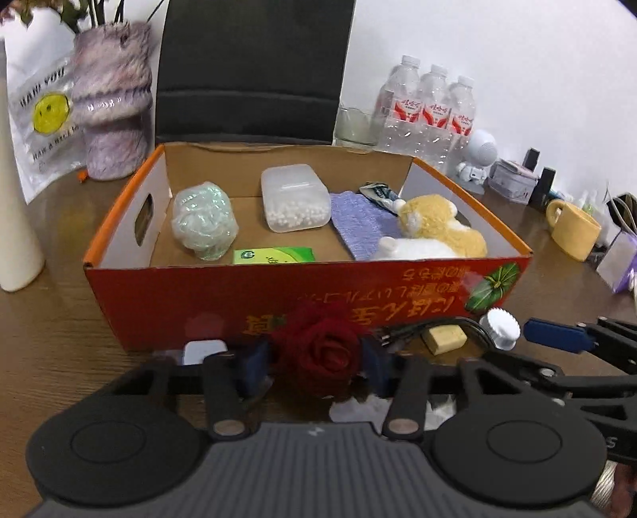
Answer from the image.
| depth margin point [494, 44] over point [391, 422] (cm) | 33.9 |
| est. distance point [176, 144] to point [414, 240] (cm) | 26.8 |
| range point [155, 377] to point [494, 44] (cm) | 72.1 |
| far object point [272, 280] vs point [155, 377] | point [272, 280] |
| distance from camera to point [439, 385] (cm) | 9.0 |
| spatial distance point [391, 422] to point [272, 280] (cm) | 10.1 |
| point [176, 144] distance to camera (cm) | 28.5 |
